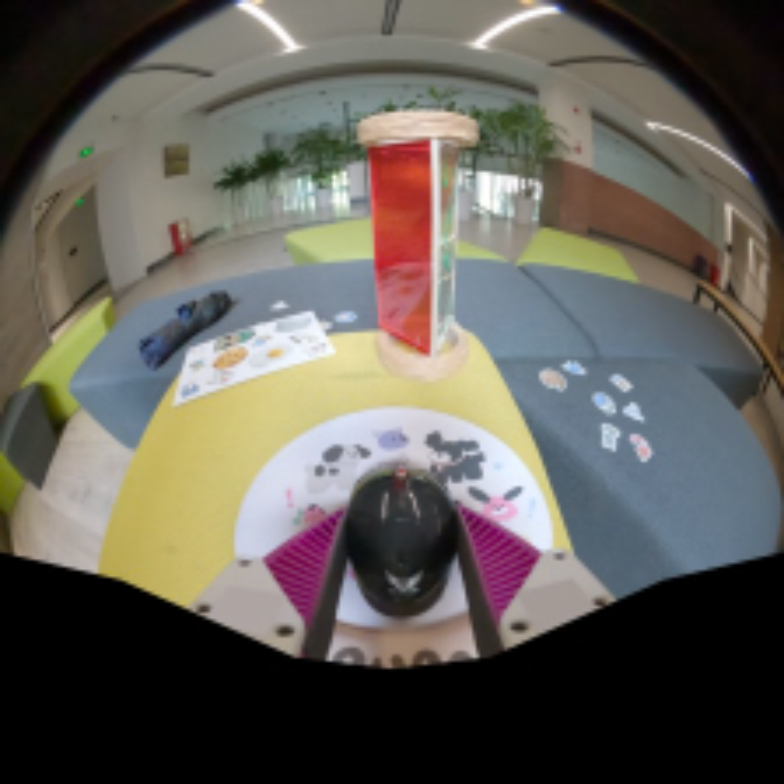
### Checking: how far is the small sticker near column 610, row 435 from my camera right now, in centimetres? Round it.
30

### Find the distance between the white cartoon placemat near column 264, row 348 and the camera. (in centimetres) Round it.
38

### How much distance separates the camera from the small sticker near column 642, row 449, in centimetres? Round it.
27

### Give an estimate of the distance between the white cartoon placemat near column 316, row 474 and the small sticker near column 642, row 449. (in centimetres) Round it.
37

